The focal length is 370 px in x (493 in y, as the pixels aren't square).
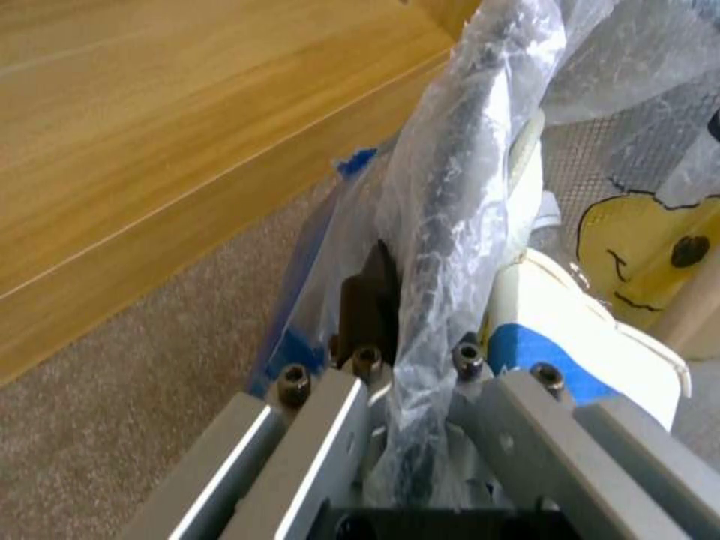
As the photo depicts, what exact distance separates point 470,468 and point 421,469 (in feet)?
0.046

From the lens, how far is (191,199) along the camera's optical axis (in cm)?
26.3

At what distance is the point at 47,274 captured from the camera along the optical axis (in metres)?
0.214

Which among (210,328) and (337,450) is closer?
(337,450)

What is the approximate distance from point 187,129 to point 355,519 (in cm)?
27.0

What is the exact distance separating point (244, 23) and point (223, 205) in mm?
131

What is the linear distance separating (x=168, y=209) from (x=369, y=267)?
0.186 metres

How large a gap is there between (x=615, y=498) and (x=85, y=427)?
0.320 metres

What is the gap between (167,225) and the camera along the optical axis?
10.39 inches

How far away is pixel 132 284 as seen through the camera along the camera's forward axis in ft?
0.920

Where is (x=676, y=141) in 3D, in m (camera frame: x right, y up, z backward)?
(0.166, 0.051, -0.187)

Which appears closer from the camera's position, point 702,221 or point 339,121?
point 702,221

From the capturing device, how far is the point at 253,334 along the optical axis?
12.68 inches

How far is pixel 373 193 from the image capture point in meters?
0.141

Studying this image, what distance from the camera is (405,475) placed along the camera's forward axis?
0.322ft

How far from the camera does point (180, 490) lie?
66 millimetres

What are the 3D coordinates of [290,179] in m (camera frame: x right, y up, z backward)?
(-0.063, 0.066, -0.344)

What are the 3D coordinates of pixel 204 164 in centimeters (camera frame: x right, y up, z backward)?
(-11.3, 6.0, -26.7)

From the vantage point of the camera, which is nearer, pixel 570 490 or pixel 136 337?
pixel 570 490

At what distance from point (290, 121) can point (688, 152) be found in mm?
260

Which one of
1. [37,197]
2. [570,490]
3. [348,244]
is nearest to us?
[570,490]

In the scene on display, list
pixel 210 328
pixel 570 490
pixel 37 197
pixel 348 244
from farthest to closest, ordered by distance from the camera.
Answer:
1. pixel 210 328
2. pixel 37 197
3. pixel 348 244
4. pixel 570 490

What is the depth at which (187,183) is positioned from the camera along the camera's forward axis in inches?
10.18
